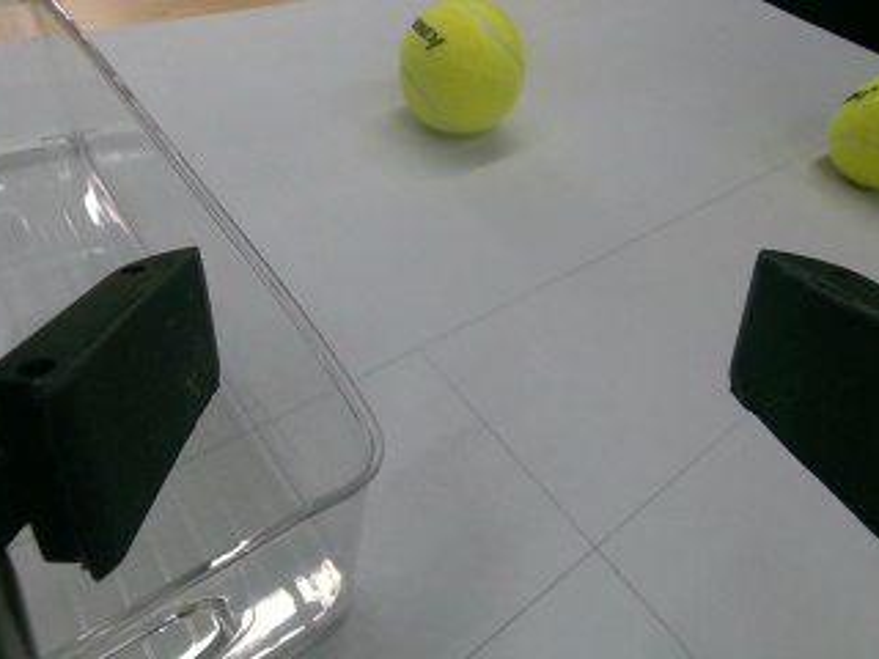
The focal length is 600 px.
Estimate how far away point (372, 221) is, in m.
0.27
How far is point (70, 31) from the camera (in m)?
0.20
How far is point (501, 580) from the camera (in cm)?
16.9
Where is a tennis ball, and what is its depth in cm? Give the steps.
Position in the image: (462, 50)
Edges: (399, 67), (523, 67)
Apparent size = 523 - 399 = 124 px
Physical size ~ 6.2 cm
Distance from the camera = focal length * physical size / apparent size = 600 * 6.2 / 124 = 30.0 cm
